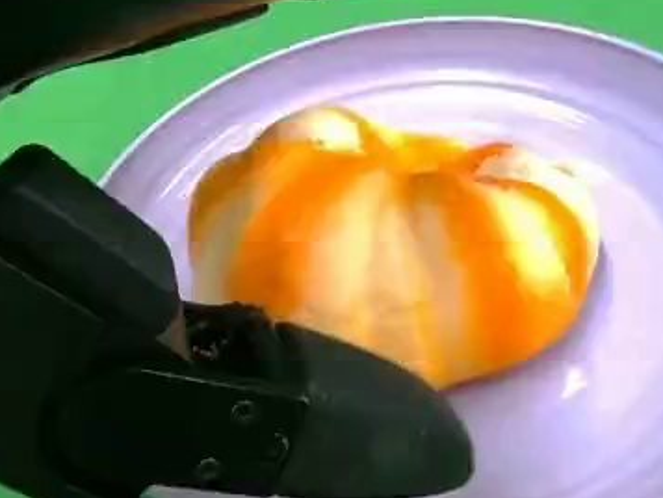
(1) Give the depth of the spot at 455,77 relative to the camera.
(A) 0.264 metres
(B) 0.178 metres
(C) 0.119 metres
(D) 0.080 metres
Solution: (A)
(2) Give the depth of the spot at 130,196 relative to the camera.
(A) 1.442 metres
(B) 0.427 metres
(C) 0.233 metres
(D) 0.785 metres
Solution: (C)
(3) Give the depth of the spot at 184,131 relative to the camera.
(A) 0.535 metres
(B) 0.250 metres
(C) 0.117 metres
Solution: (B)
(4) Give the depth of the spot at 210,103 relative to the camera.
(A) 0.256 metres
(B) 0.182 metres
(C) 0.129 metres
(D) 0.359 metres
Solution: (A)
